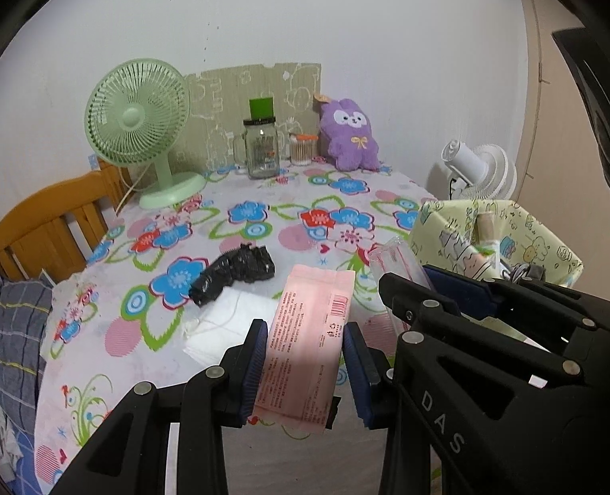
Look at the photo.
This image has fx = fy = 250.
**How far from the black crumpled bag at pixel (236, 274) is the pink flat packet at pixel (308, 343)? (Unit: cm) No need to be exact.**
It's about 17 cm.

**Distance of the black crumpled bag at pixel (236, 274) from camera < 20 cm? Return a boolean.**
false

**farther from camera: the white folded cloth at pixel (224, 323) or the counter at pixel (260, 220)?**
It would be the counter.

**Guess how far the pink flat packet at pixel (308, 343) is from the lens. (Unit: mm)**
About 113 mm from the camera.

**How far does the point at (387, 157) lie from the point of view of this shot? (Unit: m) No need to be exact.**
I'd say 0.75 m.

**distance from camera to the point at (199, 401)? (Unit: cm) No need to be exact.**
Somewhere near 6 cm.

